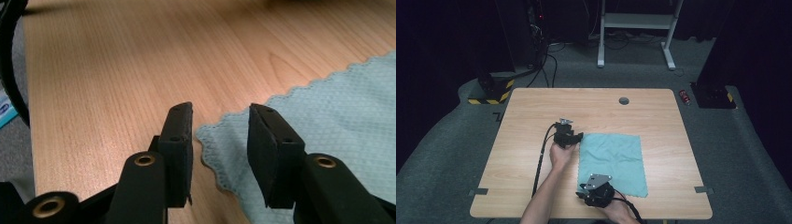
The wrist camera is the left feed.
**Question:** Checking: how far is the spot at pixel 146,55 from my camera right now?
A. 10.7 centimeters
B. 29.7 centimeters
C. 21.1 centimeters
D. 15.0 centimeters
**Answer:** D. 15.0 centimeters

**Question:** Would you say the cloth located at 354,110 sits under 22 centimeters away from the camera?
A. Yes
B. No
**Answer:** A. Yes

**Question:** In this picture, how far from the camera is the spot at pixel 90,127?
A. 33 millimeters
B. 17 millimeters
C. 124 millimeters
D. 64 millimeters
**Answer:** C. 124 millimeters

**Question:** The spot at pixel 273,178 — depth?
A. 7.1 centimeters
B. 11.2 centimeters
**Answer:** A. 7.1 centimeters

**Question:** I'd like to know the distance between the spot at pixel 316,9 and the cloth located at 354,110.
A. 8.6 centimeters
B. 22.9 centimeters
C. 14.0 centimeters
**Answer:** A. 8.6 centimeters

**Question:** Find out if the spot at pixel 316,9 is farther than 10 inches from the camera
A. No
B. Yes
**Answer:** A. No

